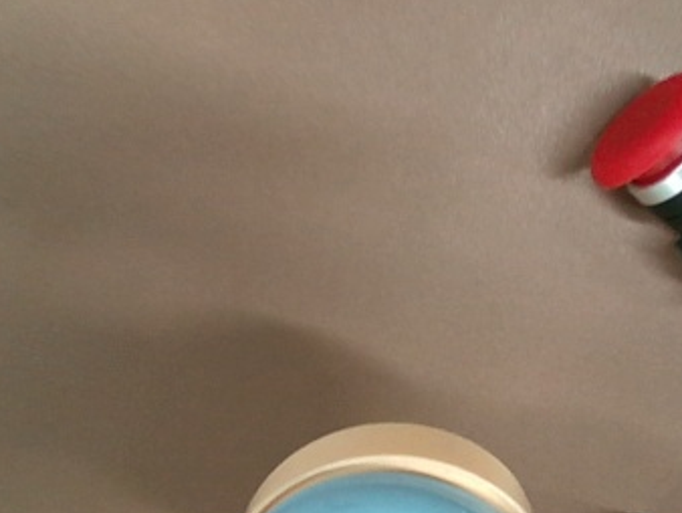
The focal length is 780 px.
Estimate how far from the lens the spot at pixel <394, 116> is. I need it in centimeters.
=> ~21.8 cm
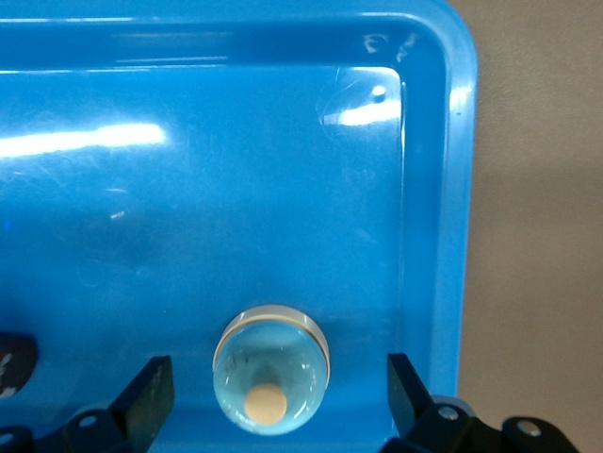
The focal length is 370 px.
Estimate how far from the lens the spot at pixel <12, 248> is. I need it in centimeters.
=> ~20.1 cm
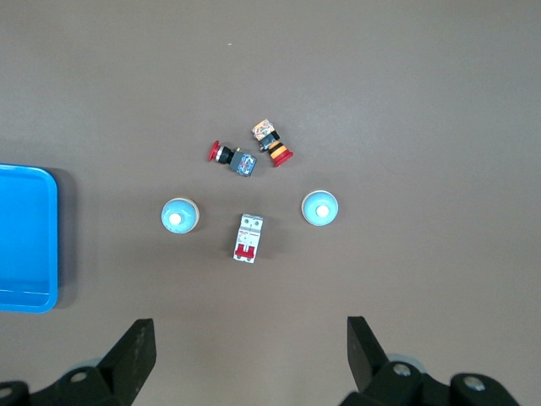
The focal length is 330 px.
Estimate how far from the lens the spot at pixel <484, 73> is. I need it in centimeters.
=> ~55.8 cm
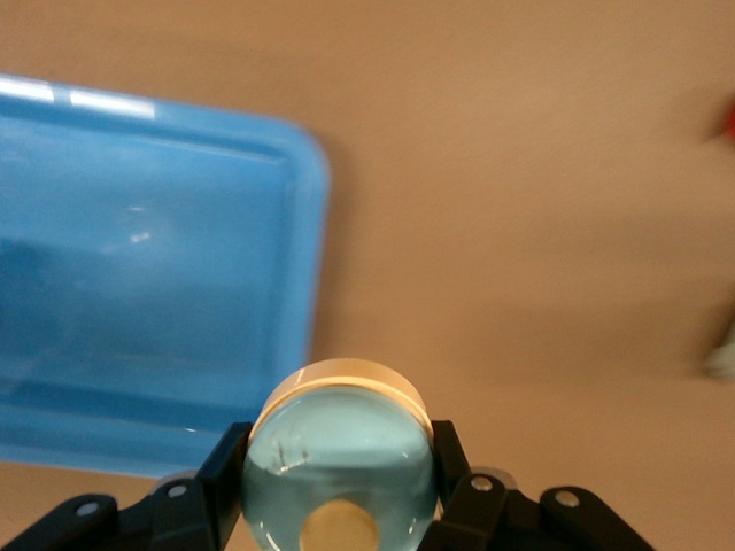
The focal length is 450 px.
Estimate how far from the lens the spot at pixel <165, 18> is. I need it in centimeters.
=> ~27.2 cm
